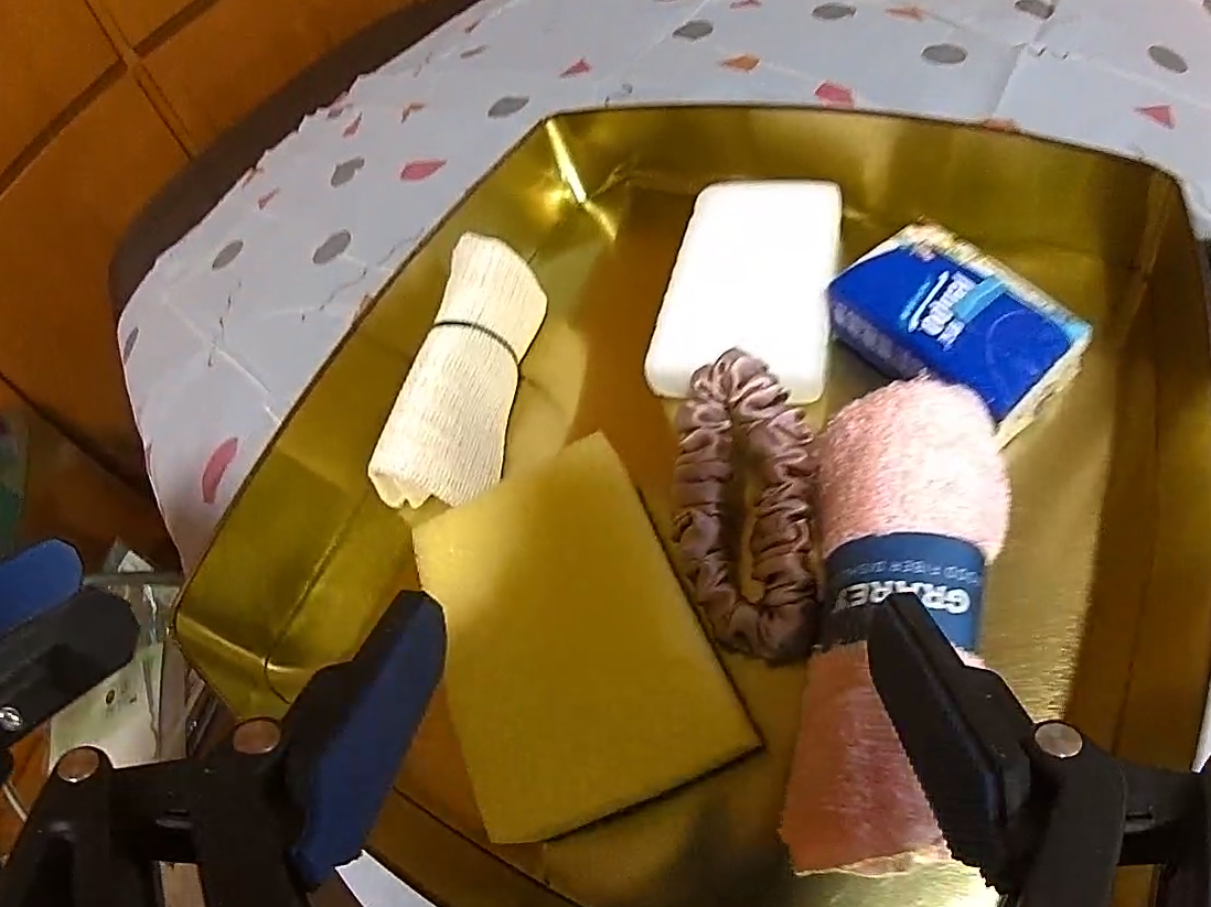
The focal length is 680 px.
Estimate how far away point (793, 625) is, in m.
0.166
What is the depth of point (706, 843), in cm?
15.4
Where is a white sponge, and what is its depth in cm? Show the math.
Position in the image: (749, 287)
Edge pixels: (670, 282), (826, 299)
Size in the image = sqrt((826 - 670)^2 + (299 - 282)^2) = 157 px
Real size: about 5.5 cm
Depth = focal length * real size / size in the image = 680 * 5.5 / 157 = 23.8 cm
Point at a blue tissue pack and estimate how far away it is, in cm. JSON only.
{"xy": [958, 320], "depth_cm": 19.1}
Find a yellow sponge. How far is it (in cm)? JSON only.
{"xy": [572, 639], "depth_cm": 16.7}
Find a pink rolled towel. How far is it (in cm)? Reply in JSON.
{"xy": [914, 485], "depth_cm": 15.2}
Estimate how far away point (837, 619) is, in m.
0.146
